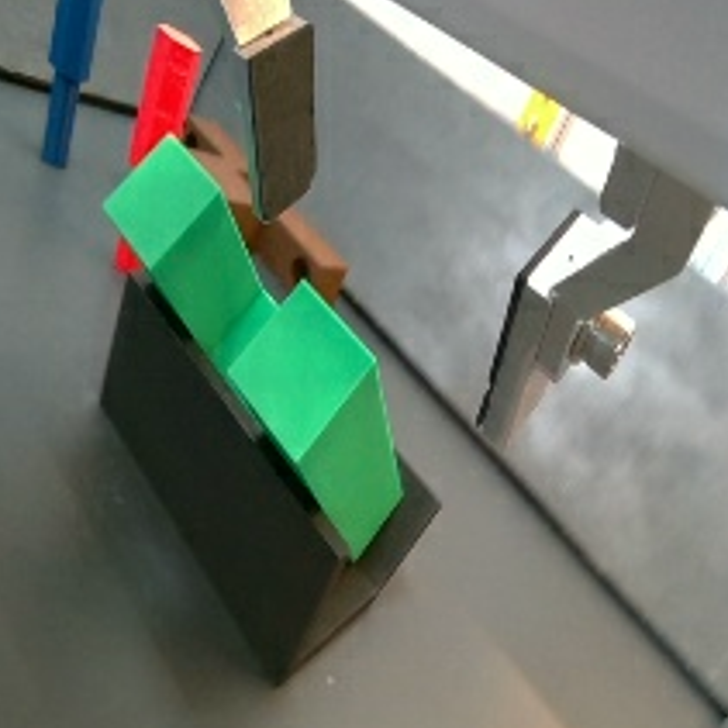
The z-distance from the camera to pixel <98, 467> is 20 cm.
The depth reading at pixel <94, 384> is 23 cm.
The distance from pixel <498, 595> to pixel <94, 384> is 21 cm.
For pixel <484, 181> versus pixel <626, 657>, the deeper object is pixel <484, 181>.
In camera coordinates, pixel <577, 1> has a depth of 6 cm.
